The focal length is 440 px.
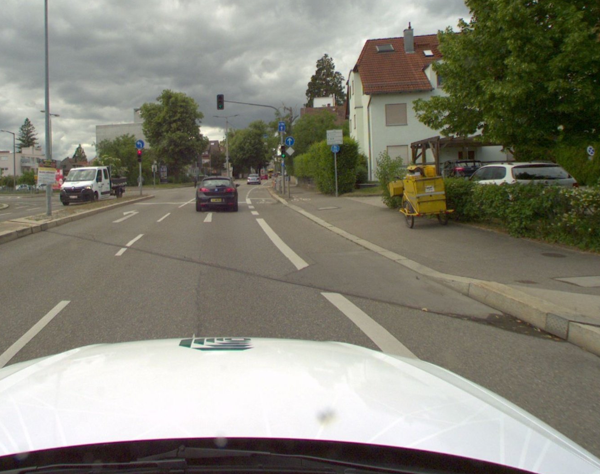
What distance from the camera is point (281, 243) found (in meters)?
9.82

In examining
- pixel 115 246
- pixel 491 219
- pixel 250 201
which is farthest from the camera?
pixel 250 201

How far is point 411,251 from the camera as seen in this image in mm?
8828

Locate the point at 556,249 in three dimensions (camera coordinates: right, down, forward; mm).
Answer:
(4209, 133, 8632)

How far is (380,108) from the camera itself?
97.5 feet

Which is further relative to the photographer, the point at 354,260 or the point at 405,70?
the point at 405,70

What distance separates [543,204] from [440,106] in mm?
2781

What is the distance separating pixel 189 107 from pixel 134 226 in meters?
56.3

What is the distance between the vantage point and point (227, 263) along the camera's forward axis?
762 centimetres

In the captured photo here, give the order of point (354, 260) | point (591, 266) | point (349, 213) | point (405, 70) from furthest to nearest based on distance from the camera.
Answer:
point (405, 70) → point (349, 213) → point (354, 260) → point (591, 266)

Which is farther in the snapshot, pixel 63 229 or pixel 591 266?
pixel 63 229

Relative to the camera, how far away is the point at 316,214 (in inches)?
624

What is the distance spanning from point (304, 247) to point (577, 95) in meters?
5.16

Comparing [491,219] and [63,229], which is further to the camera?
[491,219]

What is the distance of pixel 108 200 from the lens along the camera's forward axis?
69.6 ft

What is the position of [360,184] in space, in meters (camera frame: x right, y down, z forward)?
(3.19, -3.00, 25.87)

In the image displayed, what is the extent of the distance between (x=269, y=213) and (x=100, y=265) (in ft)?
33.0

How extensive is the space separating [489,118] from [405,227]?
3588 mm

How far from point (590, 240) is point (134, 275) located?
24.7ft

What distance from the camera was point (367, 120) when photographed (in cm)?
3166

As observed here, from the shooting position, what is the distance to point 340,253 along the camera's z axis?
891cm

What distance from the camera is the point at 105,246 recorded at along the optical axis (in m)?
8.88

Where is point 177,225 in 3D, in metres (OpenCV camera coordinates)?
(-3.71, -0.29, 12.78)
